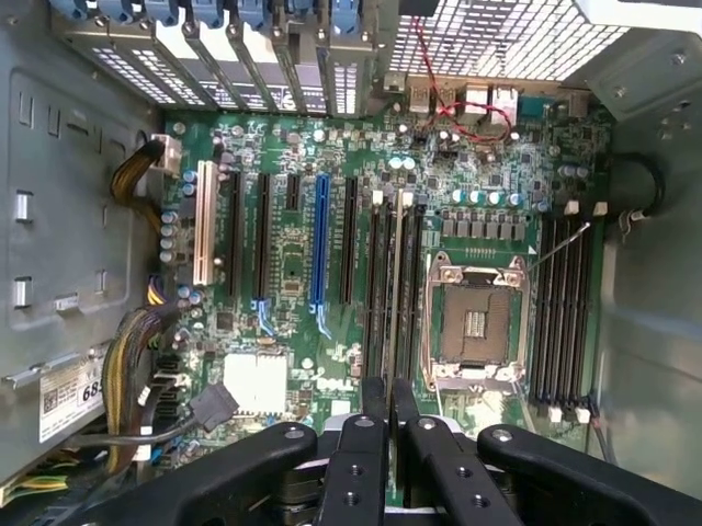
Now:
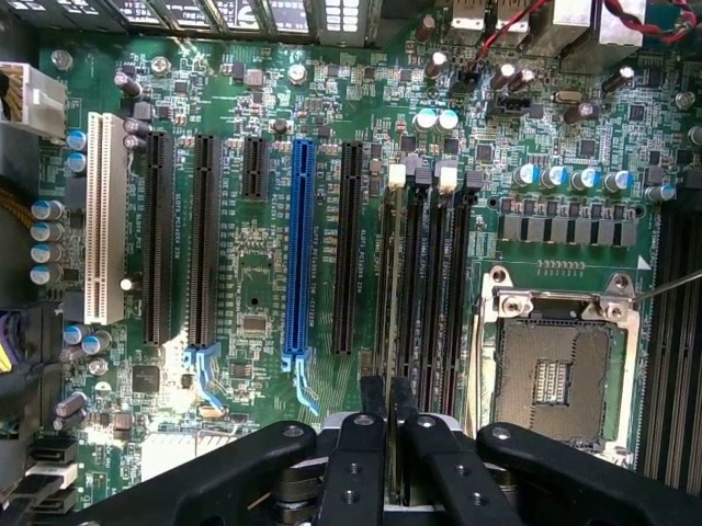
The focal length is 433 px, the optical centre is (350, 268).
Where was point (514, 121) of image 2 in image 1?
[451, 163]
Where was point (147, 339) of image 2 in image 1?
[229, 293]
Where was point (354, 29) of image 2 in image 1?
[353, 111]
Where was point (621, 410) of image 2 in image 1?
[519, 342]
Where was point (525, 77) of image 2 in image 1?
[454, 139]
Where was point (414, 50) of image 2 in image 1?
[389, 121]
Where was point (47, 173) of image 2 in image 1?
[168, 195]
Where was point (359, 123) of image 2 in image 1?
[356, 165]
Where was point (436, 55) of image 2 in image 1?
[401, 126]
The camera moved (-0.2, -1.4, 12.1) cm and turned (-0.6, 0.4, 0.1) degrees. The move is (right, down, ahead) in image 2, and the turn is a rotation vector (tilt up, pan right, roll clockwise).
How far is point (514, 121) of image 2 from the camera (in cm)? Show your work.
In image 1: (451, 163)
Lens distortion: small
Corrected for the turn = (451, 163) rotated by (0.6, -0.4, -0.1) degrees = (448, 158)
Shift in x = 448 - 514 = -66 px
Pixels from centre = 448 - 350 = 98 px
Depth = (focal length * move right - pixels from centre * move ahead) / shift = (433 * (-0.2) - 98 * 12.1) / (-66) = (-86.6 - 1185.8) / (-66) = -1272.4 / (-66) = 19.3 cm
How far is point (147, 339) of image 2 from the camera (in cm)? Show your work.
In image 1: (229, 293)
Lens distortion: small
Corrected for the turn = (229, 293) rotated by (0.6, -0.4, -0.1) degrees = (226, 289)
Shift in x = 226 - 147 = 79 px
Pixels from centre = 226 - 350 = -124 px
Depth = (focal length * move right - pixels from centre * move ahead) / shift = (433 * (-0.2) - (-124) * 12.1) / 79 = (-86.6 - (-1500.4)) / 79 = 1413.8 / 79 = 17.9 cm
